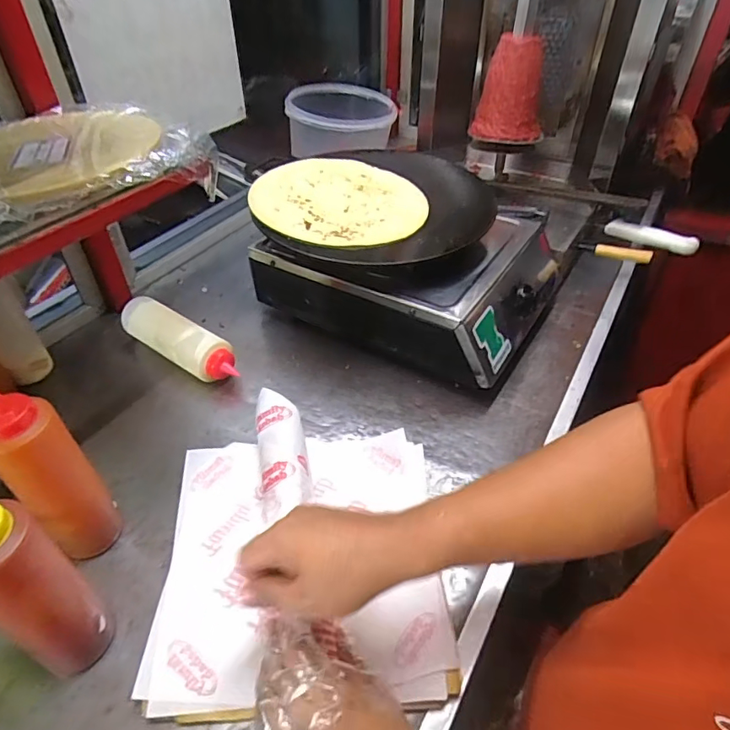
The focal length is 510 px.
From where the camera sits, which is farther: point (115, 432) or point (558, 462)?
point (115, 432)

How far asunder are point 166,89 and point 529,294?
24.73 inches

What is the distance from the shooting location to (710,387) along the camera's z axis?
1.158 ft

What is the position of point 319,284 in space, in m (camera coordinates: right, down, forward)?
(-0.062, -0.108, 0.683)

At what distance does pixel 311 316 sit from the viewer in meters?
0.723

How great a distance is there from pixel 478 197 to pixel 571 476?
48.0cm

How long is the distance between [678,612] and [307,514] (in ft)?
0.746

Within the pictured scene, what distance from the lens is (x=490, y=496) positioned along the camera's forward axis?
0.374m

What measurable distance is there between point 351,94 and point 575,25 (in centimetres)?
42.2

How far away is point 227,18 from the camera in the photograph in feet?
2.638

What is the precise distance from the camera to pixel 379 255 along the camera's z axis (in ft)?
2.099

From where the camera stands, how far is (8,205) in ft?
1.335

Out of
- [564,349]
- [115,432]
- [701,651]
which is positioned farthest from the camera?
[564,349]

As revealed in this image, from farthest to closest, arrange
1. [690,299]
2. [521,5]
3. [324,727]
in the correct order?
[690,299] → [521,5] → [324,727]

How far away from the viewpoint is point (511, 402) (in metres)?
0.655

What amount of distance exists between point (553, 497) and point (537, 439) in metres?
0.238

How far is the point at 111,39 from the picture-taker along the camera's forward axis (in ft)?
2.178

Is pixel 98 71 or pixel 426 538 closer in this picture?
pixel 426 538

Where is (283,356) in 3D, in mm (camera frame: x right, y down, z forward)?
(-117, -12, 728)

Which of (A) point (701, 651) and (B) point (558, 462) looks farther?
(B) point (558, 462)

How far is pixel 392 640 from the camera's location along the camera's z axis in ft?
1.446

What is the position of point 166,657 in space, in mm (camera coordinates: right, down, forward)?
(-166, 245, 426)

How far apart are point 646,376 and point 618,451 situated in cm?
119.3
